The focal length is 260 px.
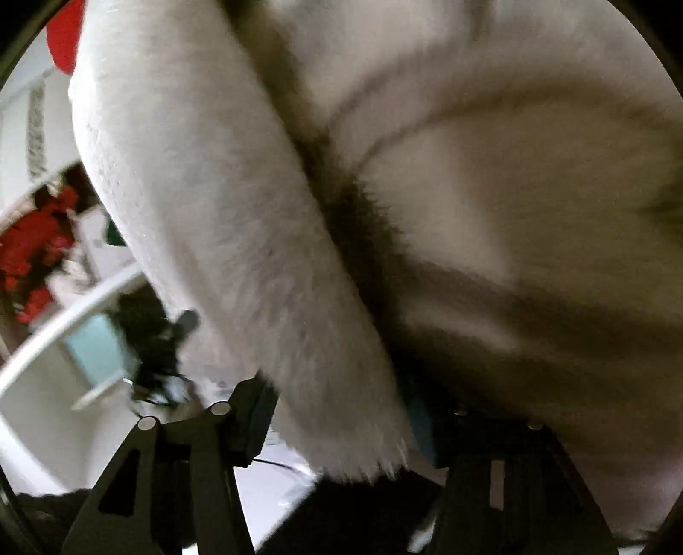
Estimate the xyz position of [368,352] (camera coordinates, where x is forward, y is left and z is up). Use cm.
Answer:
(9.3, -1.0, -2.1)

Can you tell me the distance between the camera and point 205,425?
0.220 ft

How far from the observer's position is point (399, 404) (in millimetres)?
95

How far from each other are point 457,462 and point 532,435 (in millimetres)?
27

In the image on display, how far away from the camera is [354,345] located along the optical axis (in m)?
0.090

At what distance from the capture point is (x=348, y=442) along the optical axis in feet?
0.305

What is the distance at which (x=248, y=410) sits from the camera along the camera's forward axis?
0.077m

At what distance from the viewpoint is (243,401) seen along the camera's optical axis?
82 mm

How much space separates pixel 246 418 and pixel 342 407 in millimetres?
35

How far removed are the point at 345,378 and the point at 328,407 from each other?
0.52 inches

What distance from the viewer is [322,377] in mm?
87

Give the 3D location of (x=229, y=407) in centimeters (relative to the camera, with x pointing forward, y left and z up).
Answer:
(7.5, 3.6, -3.8)

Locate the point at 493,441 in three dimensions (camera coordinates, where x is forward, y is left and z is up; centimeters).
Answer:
(5.7, -4.4, -4.3)

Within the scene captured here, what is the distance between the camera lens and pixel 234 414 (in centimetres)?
7.6

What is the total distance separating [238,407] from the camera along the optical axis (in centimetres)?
8.0
